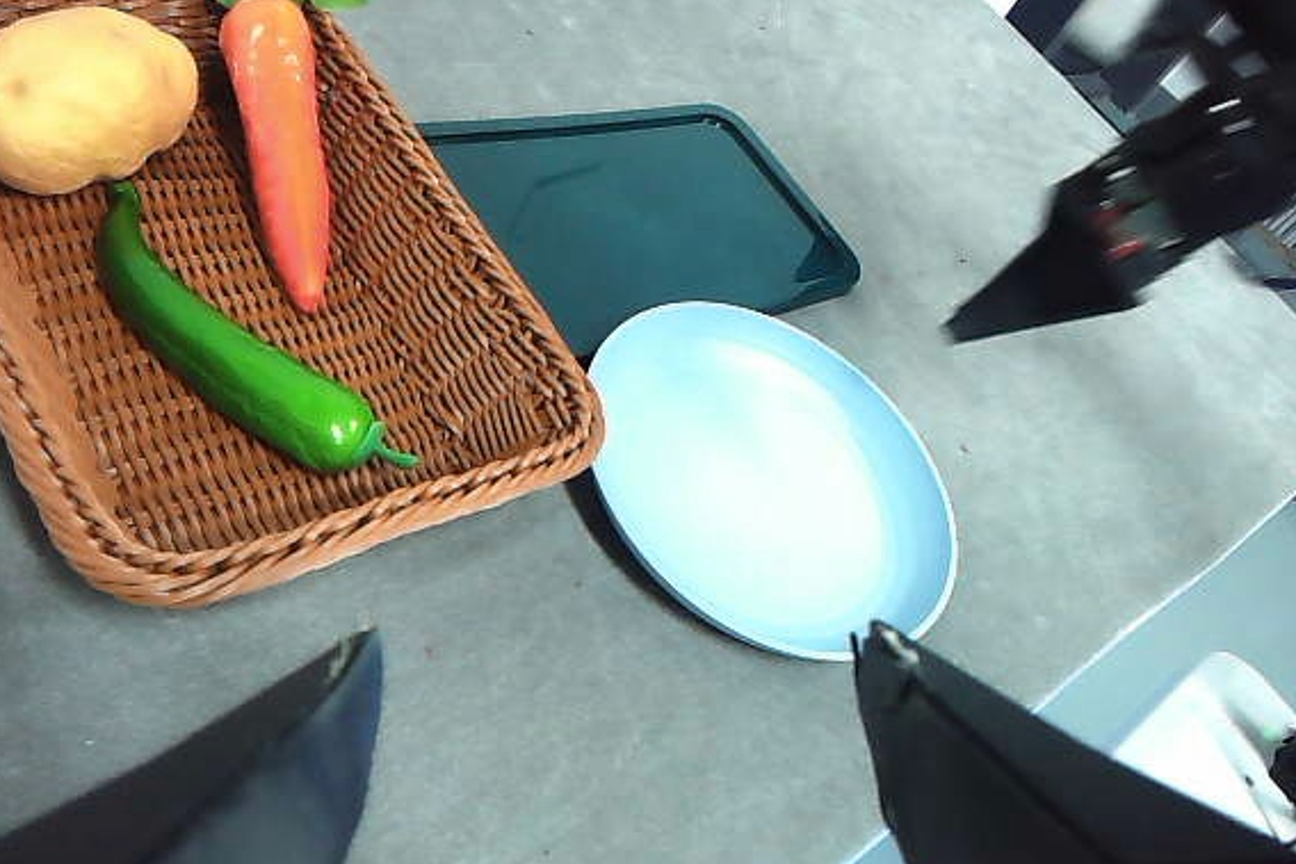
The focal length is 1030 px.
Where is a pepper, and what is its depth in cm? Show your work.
Location: (231, 359)
Opposite edges: (101, 232), (358, 466)
Size in pixels = √((358 - 101)² + (466 - 232)²) = 348 px
Actual size ≈ 13.6 cm
Distance from the camera = focal length · actual size / size in pixels = 1030 · 13.6 / 348 = 40.3 cm
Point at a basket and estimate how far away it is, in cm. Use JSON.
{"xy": [78, 514], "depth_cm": 29.3}
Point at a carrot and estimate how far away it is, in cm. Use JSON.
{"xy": [281, 119], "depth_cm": 43.3}
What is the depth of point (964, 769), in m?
0.100
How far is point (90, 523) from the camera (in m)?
0.292
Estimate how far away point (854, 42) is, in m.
0.859
